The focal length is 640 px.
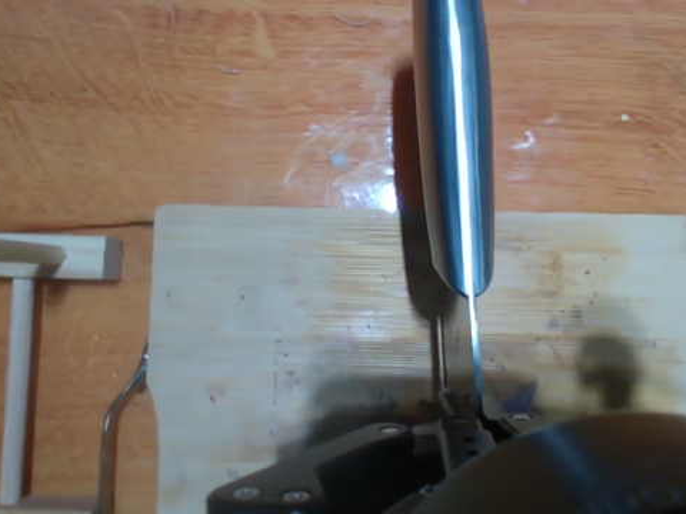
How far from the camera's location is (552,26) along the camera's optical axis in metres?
0.309

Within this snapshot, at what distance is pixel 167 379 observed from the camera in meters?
0.283

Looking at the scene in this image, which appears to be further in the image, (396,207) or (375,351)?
(396,207)

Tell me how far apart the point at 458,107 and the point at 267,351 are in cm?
14.6

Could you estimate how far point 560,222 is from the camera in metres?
0.283

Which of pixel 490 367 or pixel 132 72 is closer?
pixel 490 367

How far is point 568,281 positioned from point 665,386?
0.197 feet

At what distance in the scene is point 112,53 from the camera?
31.5 cm

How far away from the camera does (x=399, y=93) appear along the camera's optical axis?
30.9cm

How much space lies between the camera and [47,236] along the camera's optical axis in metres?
0.289

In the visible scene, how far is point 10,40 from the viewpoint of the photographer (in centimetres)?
31.7

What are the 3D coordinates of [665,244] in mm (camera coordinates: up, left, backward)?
(5, -140, -280)

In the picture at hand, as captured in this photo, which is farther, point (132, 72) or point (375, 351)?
point (132, 72)

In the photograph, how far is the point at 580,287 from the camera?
0.918ft

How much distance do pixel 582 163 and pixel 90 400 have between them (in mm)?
254

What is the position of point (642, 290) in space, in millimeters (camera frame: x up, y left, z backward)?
(-15, -130, -279)

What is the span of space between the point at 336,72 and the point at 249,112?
0.151 feet

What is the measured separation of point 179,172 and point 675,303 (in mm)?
232

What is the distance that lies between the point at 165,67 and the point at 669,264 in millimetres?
248

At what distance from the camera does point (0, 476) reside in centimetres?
28.9

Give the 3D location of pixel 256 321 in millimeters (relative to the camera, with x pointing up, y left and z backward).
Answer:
(-28, 38, -284)
